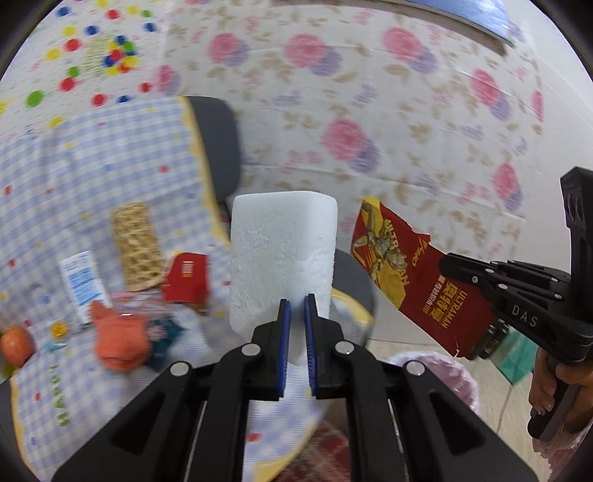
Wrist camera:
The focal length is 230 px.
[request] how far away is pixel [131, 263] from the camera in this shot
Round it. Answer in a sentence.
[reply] Along the camera's viewing axis, pixel [131, 263] is 12 in out.
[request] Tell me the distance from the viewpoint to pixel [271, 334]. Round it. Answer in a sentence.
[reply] Pixel [271, 334] is at a depth of 4 in.
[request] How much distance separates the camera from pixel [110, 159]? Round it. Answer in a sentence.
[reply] Pixel [110, 159] appears at a camera distance of 11 in.
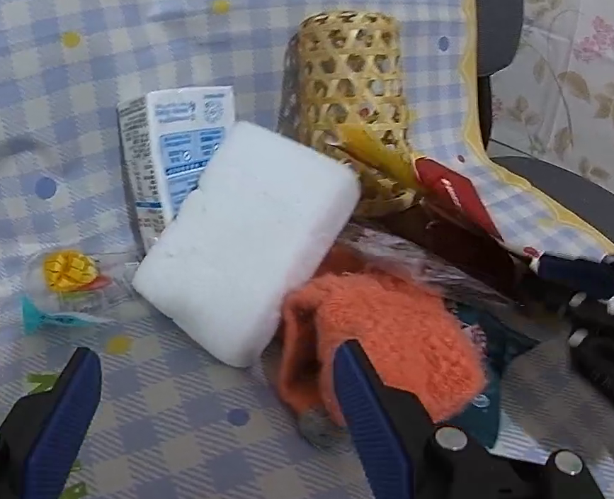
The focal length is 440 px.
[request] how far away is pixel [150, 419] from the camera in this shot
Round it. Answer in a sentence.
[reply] Along the camera's viewing axis, pixel [150, 419] is 7 in out.
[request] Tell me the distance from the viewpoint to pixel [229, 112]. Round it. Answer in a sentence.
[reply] Pixel [229, 112] is at a depth of 11 in.
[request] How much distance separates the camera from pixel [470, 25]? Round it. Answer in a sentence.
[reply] Pixel [470, 25] appears at a camera distance of 15 in.
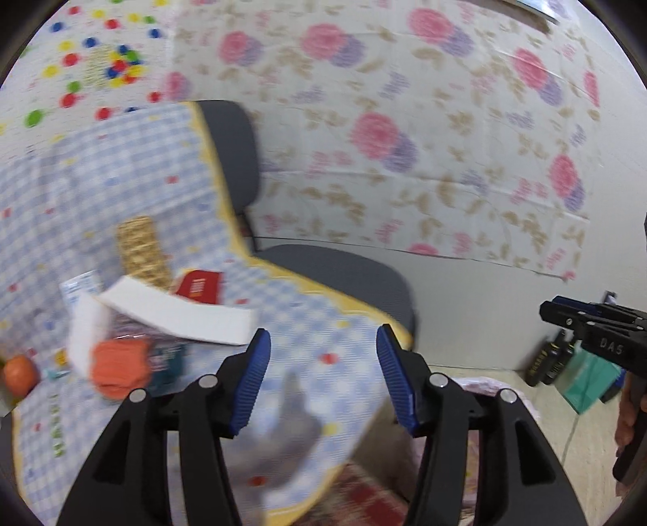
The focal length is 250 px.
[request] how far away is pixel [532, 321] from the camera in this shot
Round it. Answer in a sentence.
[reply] Along the camera's viewing axis, pixel [532, 321] is 22 in out.
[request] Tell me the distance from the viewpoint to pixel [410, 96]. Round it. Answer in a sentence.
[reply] Pixel [410, 96] is at a depth of 16 in.
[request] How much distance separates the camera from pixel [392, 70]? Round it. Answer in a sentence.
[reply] Pixel [392, 70] appears at a camera distance of 16 in.
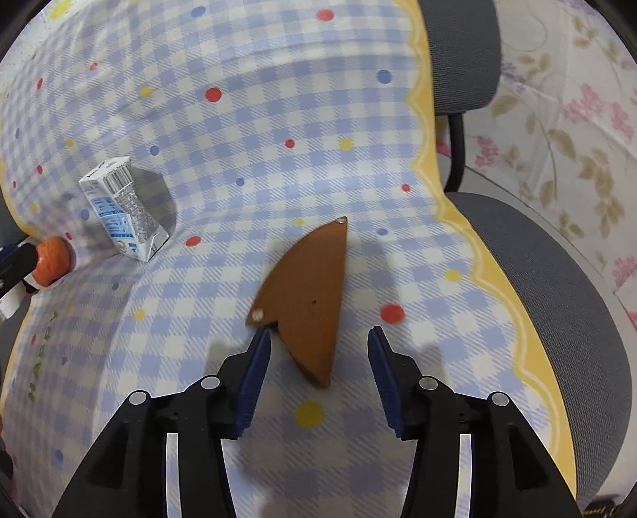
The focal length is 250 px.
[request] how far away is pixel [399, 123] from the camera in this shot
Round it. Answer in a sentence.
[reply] Along the camera's viewing axis, pixel [399, 123] is 9 in out.
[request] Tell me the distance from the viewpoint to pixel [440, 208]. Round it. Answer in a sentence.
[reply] Pixel [440, 208] is at a depth of 9 in.
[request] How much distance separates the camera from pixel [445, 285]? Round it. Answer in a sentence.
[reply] Pixel [445, 285] appears at a camera distance of 6 in.
